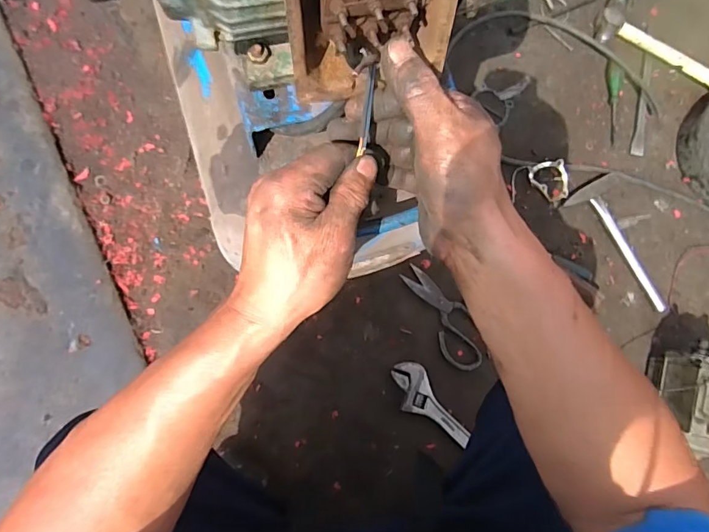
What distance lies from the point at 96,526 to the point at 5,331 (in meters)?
0.477

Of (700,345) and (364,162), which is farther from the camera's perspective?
(700,345)

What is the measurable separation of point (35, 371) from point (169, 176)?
0.313 meters

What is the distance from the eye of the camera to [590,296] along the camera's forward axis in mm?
760

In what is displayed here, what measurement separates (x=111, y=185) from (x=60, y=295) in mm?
166

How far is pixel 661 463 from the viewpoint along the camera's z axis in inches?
10.95

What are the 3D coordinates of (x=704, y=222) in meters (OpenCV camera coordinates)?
(0.644, -0.080, 0.820)

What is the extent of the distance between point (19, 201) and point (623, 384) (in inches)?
28.96

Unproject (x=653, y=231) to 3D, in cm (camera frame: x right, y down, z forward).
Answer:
(55.0, -6.3, 82.5)

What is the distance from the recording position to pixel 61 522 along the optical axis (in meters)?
0.274

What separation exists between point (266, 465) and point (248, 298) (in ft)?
1.584

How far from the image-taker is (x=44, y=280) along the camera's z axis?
25.86 inches

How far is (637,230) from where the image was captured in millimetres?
820

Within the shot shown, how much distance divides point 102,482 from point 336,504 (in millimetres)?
479

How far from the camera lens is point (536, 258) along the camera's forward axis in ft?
0.856

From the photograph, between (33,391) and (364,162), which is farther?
(33,391)

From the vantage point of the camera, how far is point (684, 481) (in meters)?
0.281

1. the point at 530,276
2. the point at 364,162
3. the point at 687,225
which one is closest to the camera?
the point at 530,276

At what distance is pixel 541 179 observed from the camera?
2.655 feet

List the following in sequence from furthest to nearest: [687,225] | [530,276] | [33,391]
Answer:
[687,225], [33,391], [530,276]

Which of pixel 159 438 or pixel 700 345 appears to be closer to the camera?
pixel 159 438

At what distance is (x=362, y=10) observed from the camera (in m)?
0.251

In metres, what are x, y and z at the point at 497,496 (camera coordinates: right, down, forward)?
(0.134, 0.214, 0.430)
